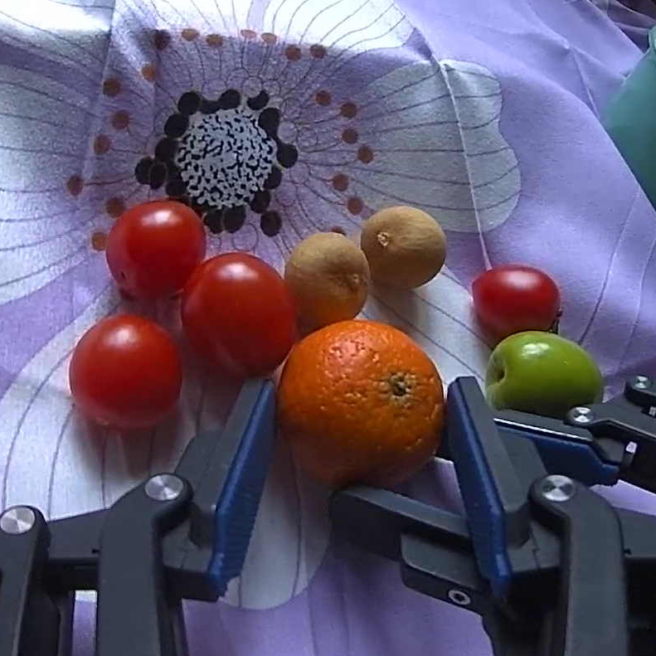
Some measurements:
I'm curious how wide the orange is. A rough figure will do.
Approx. 37 mm
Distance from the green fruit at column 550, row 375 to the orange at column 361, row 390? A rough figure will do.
Approx. 65 mm
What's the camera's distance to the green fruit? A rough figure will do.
Approx. 141 mm
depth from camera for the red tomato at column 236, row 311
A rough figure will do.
Approx. 117 mm
